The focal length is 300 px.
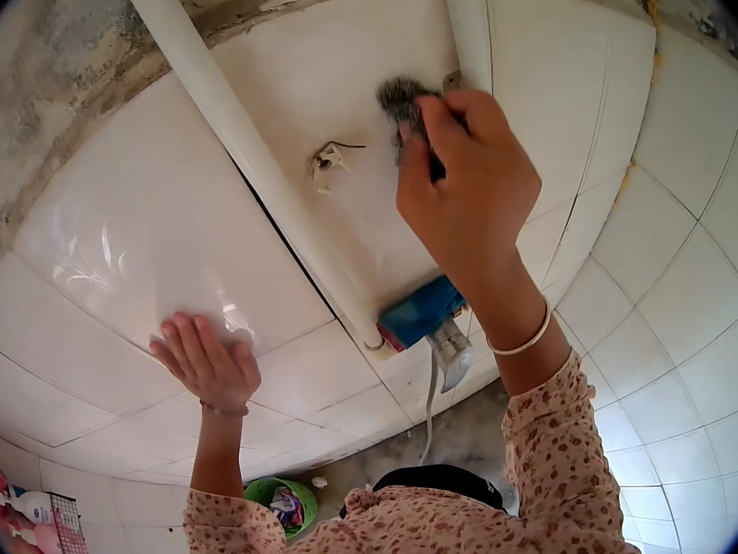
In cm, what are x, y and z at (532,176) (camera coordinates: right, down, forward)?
(10.2, -6.3, 15.8)

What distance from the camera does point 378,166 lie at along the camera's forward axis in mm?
215

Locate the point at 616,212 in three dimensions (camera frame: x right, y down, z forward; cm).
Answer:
(53.8, -14.0, 47.1)

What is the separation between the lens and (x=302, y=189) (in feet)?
0.646

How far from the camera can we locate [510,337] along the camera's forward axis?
0.705ft

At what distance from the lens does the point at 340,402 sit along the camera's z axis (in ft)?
1.938

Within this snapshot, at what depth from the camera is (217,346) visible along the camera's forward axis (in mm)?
265

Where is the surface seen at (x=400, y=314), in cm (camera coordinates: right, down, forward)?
(3.7, 4.5, 35.2)

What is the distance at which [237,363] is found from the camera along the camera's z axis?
0.296 metres

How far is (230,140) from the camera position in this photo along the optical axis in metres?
0.141

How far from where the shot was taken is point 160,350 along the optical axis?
0.810ft

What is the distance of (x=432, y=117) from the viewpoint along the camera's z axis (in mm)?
153
